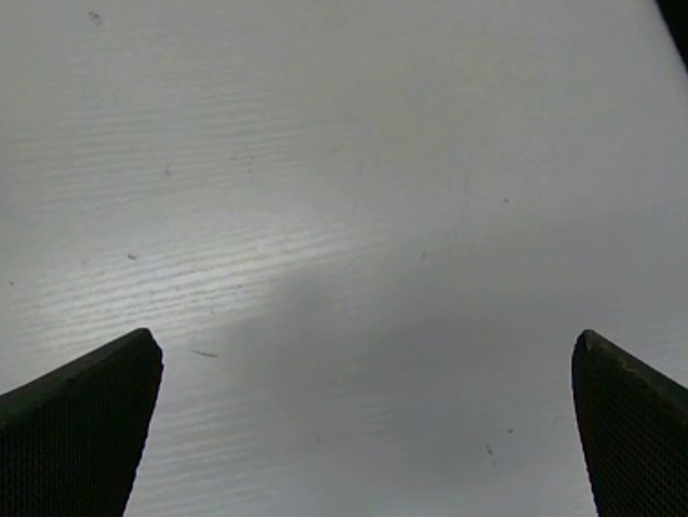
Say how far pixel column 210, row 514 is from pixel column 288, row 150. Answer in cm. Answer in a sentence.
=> It comes to 17.9 centimeters.
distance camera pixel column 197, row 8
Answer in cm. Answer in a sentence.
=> The depth is 35.6 centimeters.
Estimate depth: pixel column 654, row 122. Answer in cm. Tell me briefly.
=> Roughly 36.8 centimeters.
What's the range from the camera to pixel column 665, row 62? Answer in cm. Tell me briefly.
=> Looks like 37.1 centimeters.
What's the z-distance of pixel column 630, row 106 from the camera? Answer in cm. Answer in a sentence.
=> The depth is 36.8 centimeters.
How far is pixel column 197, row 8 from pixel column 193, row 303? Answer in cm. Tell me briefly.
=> Best guess: 14.4 centimeters.
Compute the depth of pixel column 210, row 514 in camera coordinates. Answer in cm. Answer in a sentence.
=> It's roughly 34.2 centimeters from the lens.
